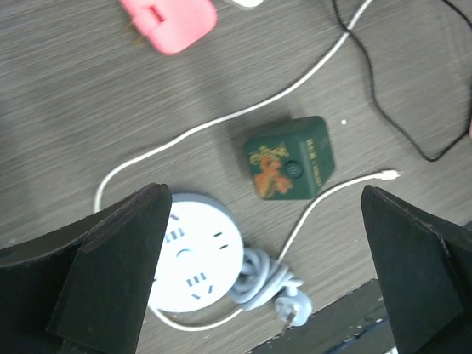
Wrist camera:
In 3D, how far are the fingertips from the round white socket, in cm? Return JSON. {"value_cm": 17}
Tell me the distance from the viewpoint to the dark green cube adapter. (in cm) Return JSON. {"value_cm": 26}
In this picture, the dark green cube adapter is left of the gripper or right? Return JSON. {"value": "right"}
